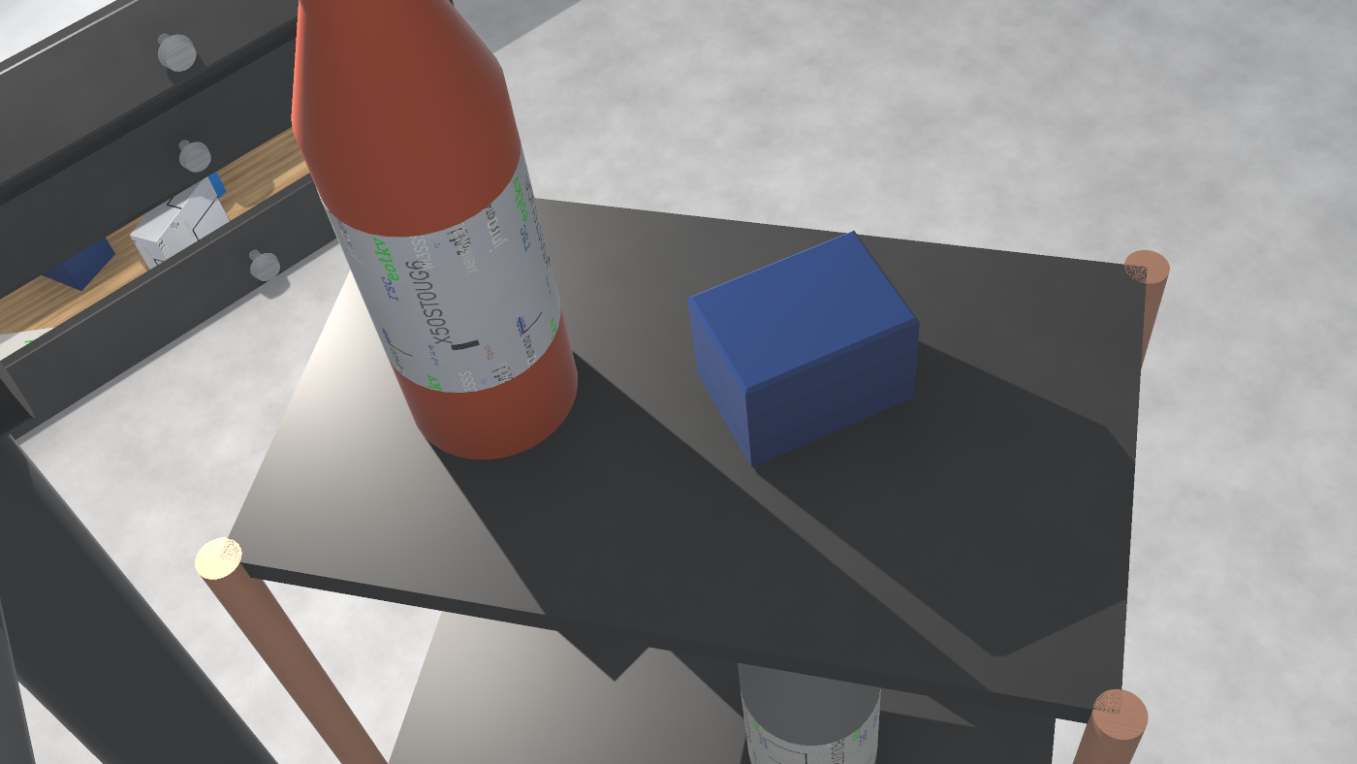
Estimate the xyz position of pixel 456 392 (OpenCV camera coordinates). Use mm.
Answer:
(-71, 3, 463)

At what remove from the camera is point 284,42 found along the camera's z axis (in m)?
1.32

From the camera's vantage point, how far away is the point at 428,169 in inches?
15.12

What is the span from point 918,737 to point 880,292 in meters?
0.26

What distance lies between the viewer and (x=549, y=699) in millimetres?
671

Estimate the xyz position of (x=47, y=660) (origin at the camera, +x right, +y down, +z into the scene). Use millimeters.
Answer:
(-241, 106, 554)

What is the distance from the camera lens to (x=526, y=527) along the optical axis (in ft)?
1.57

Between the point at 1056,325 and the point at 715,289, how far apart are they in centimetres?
12.5

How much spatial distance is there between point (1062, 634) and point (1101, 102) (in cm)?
112.6

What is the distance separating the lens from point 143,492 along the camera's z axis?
1.29 m

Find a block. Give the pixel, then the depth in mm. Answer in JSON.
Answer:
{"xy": [804, 347], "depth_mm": 456}

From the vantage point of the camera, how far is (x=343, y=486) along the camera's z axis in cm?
49.4

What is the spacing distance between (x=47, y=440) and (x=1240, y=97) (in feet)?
3.92

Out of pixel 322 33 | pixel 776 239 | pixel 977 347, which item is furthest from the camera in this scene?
pixel 776 239

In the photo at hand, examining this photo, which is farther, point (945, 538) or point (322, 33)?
point (945, 538)

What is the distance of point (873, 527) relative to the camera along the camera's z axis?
0.47 metres

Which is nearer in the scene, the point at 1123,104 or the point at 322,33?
the point at 322,33

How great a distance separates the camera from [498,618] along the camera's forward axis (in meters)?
0.47
